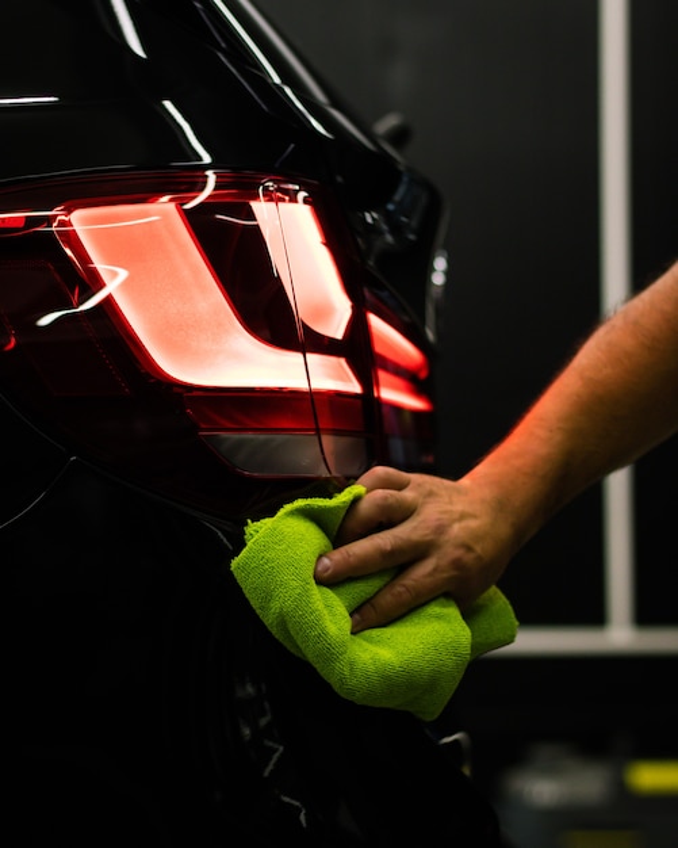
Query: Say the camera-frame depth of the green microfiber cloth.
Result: Approx. 1.50 m.
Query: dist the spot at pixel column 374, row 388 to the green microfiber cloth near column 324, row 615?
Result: Approx. 0.22 m.
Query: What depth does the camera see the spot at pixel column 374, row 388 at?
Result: Approx. 1.61 m.
